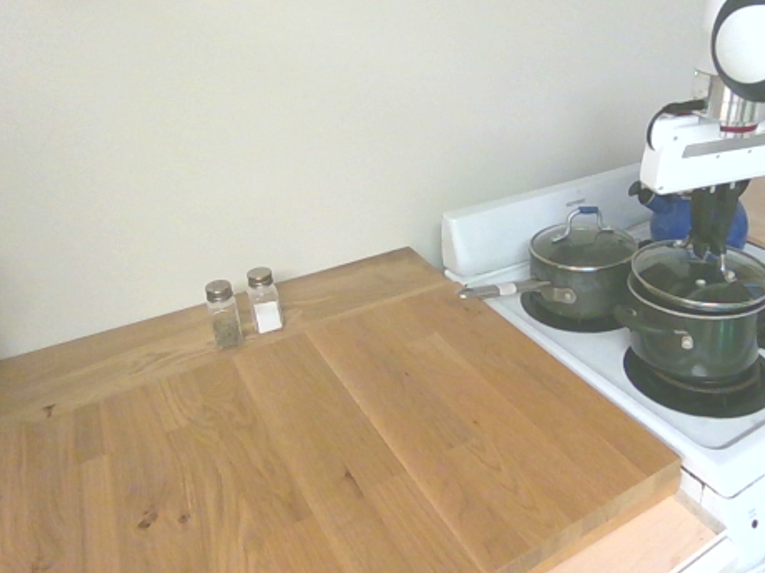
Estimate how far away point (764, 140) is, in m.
0.743
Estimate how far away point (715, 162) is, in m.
0.728
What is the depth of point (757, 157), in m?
0.746
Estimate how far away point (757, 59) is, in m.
0.550
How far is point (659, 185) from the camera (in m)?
0.714
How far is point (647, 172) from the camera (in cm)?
72.1
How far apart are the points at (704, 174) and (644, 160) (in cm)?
6.8
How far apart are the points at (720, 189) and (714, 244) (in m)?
0.075
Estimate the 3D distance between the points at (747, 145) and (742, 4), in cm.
22.1
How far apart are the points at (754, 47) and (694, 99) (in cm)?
16.7
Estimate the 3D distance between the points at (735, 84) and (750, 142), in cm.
18.3
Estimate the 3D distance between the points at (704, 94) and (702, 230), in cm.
16.7
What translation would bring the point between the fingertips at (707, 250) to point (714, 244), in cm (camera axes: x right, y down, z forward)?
0.5, -0.8, -0.9
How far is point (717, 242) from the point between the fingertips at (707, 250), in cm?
1.9
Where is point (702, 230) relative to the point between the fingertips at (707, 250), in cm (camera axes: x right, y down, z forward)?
-1.4, -2.4, -2.2
